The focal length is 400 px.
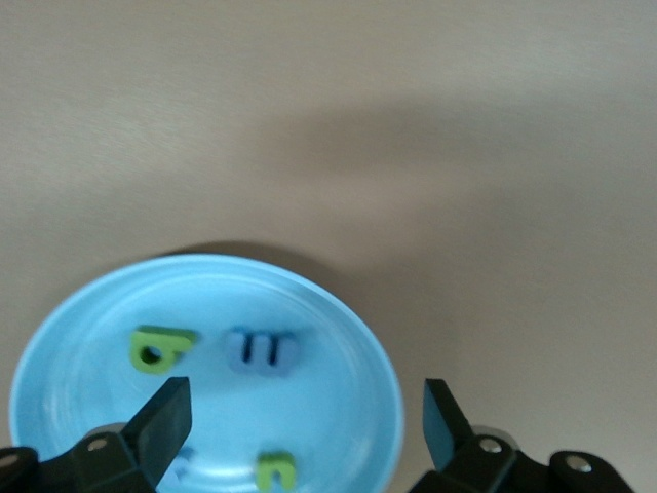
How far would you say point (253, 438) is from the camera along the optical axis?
236 millimetres

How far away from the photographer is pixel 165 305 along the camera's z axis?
0.208 m

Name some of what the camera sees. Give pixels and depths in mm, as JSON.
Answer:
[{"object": "blue plate", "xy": [62, 338], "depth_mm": 198}]

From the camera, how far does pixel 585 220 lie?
8.70 inches

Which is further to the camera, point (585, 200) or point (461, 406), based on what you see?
point (461, 406)

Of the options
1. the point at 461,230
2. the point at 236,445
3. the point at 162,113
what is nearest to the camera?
the point at 162,113

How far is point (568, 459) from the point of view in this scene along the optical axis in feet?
0.319

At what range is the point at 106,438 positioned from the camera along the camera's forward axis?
0.350ft

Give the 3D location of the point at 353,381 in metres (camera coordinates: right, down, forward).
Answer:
(0.013, 0.075, 0.228)

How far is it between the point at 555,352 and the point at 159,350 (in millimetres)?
233

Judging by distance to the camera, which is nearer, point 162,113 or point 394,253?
point 162,113

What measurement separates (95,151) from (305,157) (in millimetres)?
101

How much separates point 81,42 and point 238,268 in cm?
12.3

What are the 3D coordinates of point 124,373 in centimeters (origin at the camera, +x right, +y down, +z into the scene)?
(-11.4, 6.8, 21.8)

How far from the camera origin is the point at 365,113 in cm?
19.6

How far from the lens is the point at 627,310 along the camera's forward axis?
239 mm

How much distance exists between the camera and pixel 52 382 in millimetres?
206

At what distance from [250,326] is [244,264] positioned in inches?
1.93
